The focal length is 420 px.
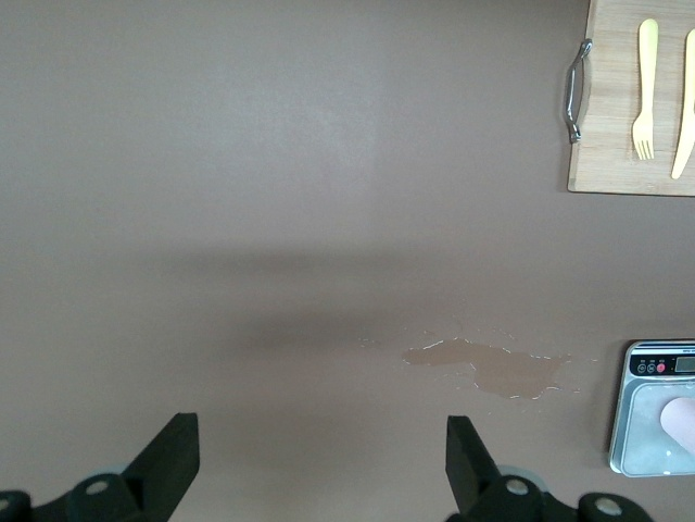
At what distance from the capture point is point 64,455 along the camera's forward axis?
20.94 inches

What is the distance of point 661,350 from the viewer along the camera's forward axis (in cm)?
57.7

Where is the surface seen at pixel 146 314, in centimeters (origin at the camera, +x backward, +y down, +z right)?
(-50.8, 5.9, -24.8)

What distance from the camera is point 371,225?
1.697 ft

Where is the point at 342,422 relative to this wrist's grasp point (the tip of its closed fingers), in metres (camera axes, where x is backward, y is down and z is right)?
(-0.402, 0.149, -0.001)

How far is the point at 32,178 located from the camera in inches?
18.25

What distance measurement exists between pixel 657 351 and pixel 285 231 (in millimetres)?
533

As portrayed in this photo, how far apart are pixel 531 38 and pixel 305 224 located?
0.346m

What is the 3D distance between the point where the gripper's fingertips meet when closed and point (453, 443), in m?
0.050

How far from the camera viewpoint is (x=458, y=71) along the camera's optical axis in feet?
1.613

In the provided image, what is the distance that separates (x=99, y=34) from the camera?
1.454 ft

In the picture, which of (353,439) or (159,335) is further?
(353,439)

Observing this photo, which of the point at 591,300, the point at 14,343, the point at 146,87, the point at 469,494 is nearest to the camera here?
the point at 469,494

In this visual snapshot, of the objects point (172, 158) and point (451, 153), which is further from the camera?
point (451, 153)

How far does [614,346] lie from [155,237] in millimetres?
625

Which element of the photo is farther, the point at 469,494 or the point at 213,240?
the point at 213,240

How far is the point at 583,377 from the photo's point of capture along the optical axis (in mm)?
594

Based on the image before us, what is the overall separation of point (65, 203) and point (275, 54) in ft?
0.952

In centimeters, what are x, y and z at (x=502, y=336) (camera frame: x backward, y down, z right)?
(-56.7, 9.5, 20.4)

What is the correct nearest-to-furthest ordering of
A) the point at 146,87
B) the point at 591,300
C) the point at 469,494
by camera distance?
1. the point at 469,494
2. the point at 146,87
3. the point at 591,300

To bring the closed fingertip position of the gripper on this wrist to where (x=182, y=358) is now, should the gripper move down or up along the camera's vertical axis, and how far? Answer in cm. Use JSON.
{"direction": "down", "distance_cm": 5.3}

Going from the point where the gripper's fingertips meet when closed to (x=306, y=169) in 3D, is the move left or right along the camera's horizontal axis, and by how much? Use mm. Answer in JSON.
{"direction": "left", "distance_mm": 41}

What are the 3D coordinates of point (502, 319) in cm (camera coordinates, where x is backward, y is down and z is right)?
(-56.2, 7.1, 20.2)

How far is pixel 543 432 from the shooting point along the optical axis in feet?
1.983

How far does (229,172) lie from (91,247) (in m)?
0.183

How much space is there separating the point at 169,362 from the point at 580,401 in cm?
56.7

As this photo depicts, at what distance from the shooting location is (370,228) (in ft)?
1.698
